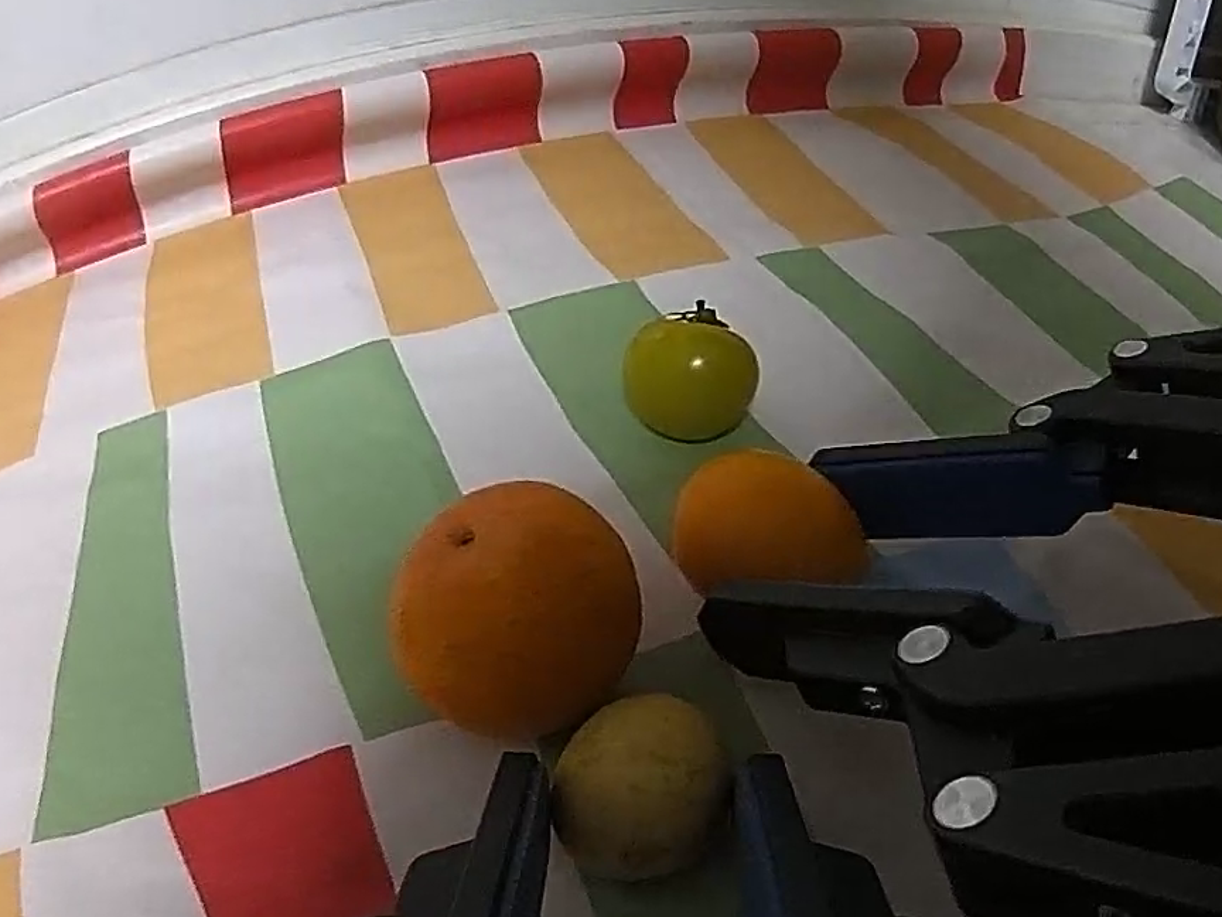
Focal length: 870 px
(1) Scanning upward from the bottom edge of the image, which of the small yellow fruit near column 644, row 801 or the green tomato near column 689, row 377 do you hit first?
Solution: The small yellow fruit.
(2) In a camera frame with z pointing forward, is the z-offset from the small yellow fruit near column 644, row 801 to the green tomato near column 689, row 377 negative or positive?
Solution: Positive.
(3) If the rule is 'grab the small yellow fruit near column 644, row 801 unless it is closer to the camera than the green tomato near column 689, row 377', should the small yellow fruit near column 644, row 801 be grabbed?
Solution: No.
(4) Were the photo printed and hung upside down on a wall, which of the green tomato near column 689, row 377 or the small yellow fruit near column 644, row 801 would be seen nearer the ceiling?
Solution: The small yellow fruit.
